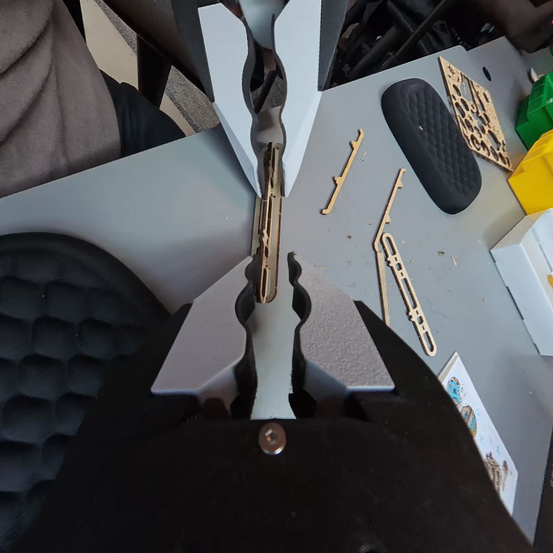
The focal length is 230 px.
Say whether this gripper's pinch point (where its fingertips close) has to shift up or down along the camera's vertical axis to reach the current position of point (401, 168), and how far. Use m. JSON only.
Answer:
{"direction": "up", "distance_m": 0.118}

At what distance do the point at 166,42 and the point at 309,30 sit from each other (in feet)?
0.911

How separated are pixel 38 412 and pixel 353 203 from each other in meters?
0.255

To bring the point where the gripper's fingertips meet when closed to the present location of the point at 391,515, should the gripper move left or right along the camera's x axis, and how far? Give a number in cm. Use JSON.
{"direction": "right", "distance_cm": 2.1}

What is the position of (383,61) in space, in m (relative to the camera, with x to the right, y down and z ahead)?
(0.296, -0.592, 0.639)

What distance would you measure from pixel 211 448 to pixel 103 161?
24.5cm

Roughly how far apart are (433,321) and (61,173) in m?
0.349

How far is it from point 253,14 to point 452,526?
0.225 meters

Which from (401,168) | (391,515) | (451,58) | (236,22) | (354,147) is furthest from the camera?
(451,58)

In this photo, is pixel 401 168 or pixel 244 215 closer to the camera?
pixel 244 215

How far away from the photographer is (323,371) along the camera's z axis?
0.222 feet

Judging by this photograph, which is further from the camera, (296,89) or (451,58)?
(451,58)

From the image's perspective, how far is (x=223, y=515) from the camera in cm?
4.0

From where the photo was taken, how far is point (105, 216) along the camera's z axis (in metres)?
0.135

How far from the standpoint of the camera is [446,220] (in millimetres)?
300

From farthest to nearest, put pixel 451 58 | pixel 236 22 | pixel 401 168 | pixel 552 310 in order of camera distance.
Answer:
pixel 451 58 → pixel 552 310 → pixel 401 168 → pixel 236 22

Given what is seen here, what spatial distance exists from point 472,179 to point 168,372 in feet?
1.372

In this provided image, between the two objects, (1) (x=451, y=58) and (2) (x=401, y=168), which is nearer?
(2) (x=401, y=168)

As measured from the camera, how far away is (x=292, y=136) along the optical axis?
0.147 meters

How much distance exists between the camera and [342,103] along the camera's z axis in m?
0.257

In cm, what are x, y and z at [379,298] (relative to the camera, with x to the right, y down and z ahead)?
(9.7, 2.1, 21.8)

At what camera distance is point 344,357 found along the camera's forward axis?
0.072 m

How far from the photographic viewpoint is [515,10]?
2.006 ft

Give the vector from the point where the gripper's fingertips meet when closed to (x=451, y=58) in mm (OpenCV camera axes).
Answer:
(322, -387, 272)

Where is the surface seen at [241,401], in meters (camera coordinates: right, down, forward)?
(-0.022, 0.076, 0.142)

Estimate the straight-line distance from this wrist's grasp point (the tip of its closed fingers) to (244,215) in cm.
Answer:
4.6

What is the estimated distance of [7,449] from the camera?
89 mm
